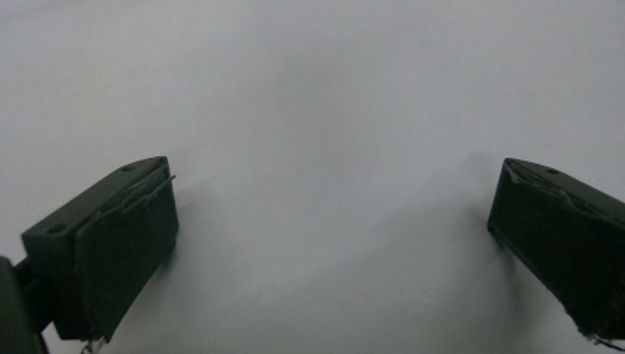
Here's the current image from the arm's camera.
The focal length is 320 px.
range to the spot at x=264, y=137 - 12.7 cm
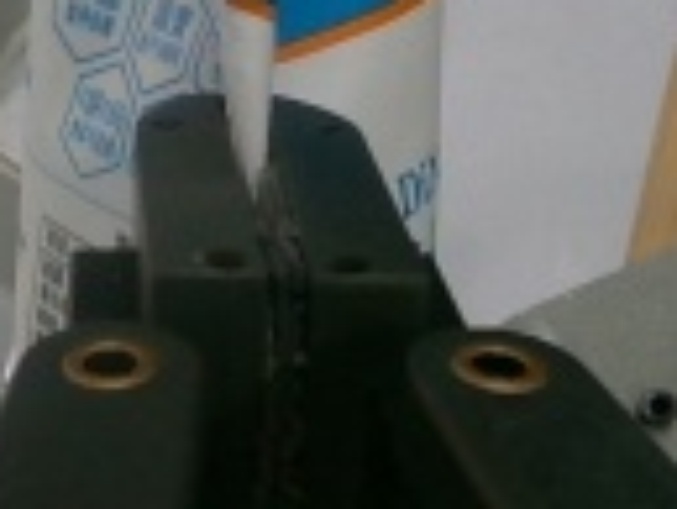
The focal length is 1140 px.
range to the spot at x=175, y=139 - 11.3 cm
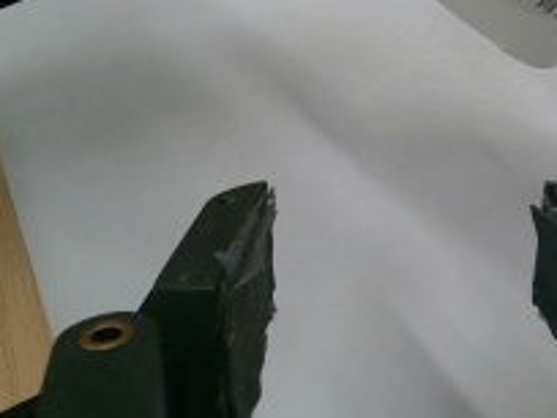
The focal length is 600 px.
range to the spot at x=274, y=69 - 25.9 cm
